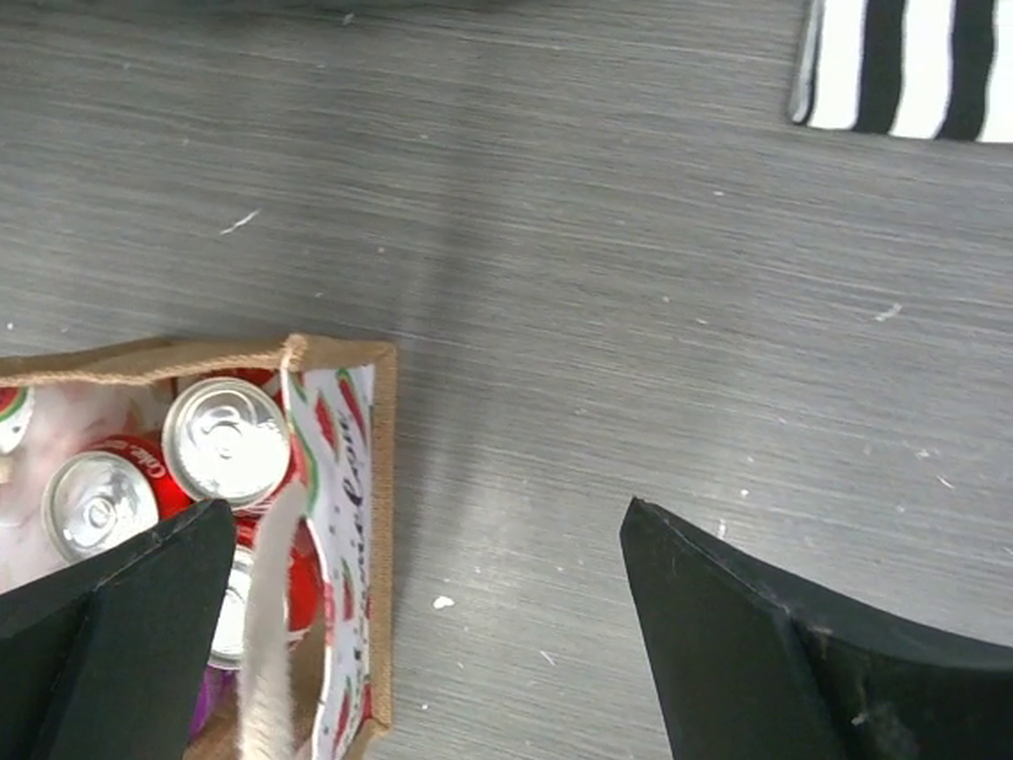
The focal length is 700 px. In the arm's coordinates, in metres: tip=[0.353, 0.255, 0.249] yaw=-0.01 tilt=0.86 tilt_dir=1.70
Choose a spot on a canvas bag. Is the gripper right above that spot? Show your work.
Canvas bag: pixel (341, 382)
Where the gripper would land: (501, 455)
Error right in the image ≈ -0.068 m
Error up in the image ≈ 0.036 m
Image right, in the arm's axes = (cos(yaw), sin(yaw)) = (cos(-0.01), sin(-0.01)) = (1.000, -0.010)
Image up, in the arm's axes = (-sin(yaw), cos(yaw)) = (0.010, 1.000)
Move = error right · image right + error up · image up = -0.068 · (1.000, -0.010) + 0.036 · (0.010, 1.000) = (-0.068, 0.037) m
Goal = tip + move = (0.353, 0.255) + (-0.068, 0.037) = (0.285, 0.292) m
Distance to move = √((-0.068)² + 0.037²) = 0.077 m
Lined up (within 0.02 m)? 0.077 ≥ 0.02, so no
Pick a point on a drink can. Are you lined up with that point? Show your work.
Drink can: pixel (116, 487)
Where the gripper would land: (501, 455)
Error right in the image ≈ -0.153 m
Error up in the image ≈ -0.009 m
Image right, in the arm's axes = (cos(yaw), sin(yaw)) = (cos(-0.01), sin(-0.01)) = (1.000, -0.010)
Image up, in the arm's axes = (-sin(yaw), cos(yaw)) = (0.010, 1.000)
Move = error right · image right + error up · image up = -0.153 · (1.000, -0.010) + (-0.009) · (0.010, 1.000) = (-0.153, -0.007) m
Goal = tip + move = (0.353, 0.255) + (-0.153, -0.007) = (0.200, 0.248) m
Distance to move = √((-0.153)² + (-0.007)²) = 0.153 m
Lined up (within 0.02 m)? 0.153 ≥ 0.02, so no
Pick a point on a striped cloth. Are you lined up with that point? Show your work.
Striped cloth: pixel (919, 70)
Where the gripper would land: (501, 455)
Error right in the image ≈ 0.194 m
Error up in the image ≈ 0.181 m
Image right, in the arm's axes = (cos(yaw), sin(yaw)) = (cos(-0.01), sin(-0.01)) = (1.000, -0.010)
Image up, in the arm's axes = (-sin(yaw), cos(yaw)) = (0.010, 1.000)
Move = error right · image right + error up · image up = 0.194 · (1.000, -0.010) + 0.181 · (0.010, 1.000) = (0.196, 0.179) m
Goal = tip + move = (0.353, 0.255) + (0.196, 0.179) = (0.549, 0.434) m
Distance to move = √(0.196² + 0.179²) = 0.265 m
Lined up (within 0.02 m)? 0.265 ≥ 0.02, so no
